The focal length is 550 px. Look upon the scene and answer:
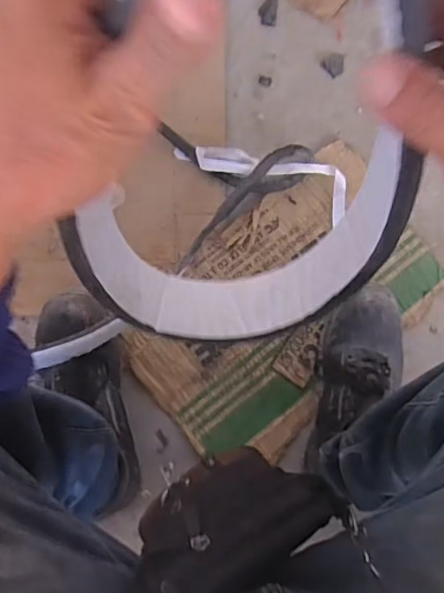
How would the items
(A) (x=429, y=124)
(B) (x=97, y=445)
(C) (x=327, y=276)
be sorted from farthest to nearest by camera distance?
(B) (x=97, y=445) → (C) (x=327, y=276) → (A) (x=429, y=124)

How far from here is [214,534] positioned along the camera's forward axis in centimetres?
39.4

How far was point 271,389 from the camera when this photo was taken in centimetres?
75.5

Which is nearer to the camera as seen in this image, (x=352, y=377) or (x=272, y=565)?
(x=272, y=565)

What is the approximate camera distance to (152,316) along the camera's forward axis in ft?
1.282

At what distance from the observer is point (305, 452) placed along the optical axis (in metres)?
0.745

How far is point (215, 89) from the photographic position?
78.2 centimetres

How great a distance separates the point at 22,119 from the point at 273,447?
2.062 feet

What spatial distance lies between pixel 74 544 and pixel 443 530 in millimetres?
246

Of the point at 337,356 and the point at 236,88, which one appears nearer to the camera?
the point at 337,356

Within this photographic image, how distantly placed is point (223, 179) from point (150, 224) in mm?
120

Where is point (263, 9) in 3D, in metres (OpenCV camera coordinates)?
(0.059, -0.409, 0.794)

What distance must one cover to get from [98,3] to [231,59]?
2.081 feet

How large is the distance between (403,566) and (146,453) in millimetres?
452

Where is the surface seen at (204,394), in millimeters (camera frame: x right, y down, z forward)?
(-23, 132, 748)

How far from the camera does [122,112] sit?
20.2cm

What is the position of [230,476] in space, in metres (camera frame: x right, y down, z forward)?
(0.007, 0.150, 0.460)

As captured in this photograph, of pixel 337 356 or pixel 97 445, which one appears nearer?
pixel 97 445

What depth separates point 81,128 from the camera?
0.203 meters

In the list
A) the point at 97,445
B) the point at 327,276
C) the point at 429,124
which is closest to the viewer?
the point at 429,124

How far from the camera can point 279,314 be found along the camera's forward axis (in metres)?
0.392

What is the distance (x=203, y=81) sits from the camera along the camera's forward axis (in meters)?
0.780

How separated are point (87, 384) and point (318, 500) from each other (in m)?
0.344
